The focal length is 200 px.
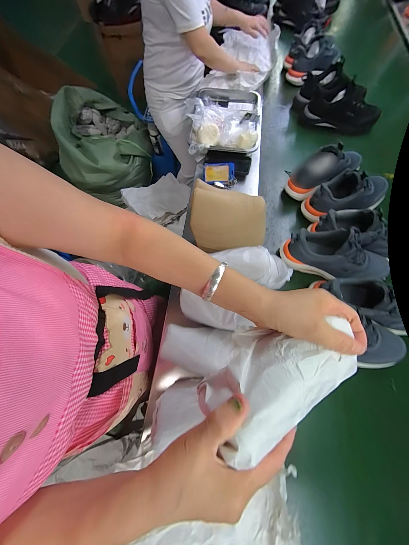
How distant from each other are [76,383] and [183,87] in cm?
121.7

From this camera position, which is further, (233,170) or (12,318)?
(233,170)

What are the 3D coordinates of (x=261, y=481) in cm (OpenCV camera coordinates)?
(4.9, 17.7, 16.6)

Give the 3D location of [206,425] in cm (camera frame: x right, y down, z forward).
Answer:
(0.1, 13.0, 16.6)

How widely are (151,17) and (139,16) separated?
4.593 feet

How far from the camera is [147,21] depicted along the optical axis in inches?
30.57

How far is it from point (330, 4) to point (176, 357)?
6.445 feet

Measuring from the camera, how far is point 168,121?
0.982m

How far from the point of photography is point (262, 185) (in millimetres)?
717

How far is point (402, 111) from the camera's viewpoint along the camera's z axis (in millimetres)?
1215

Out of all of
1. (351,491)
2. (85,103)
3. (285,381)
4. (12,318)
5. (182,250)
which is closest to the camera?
(12,318)

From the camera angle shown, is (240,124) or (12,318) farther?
(240,124)

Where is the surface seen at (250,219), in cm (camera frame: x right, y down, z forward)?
(11.4, -13.1, 48.4)

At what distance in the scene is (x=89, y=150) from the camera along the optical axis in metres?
1.104

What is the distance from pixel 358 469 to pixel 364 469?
0.027m

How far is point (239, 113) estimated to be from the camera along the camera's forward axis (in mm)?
723

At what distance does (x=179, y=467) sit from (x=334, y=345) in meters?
0.185

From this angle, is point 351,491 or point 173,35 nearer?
point 173,35

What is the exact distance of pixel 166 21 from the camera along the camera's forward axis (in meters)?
0.723

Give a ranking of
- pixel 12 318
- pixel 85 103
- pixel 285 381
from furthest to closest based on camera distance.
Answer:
1. pixel 85 103
2. pixel 285 381
3. pixel 12 318

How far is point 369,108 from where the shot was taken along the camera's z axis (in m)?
0.735

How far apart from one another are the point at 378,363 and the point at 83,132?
1.966m

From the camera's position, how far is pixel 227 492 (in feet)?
0.508
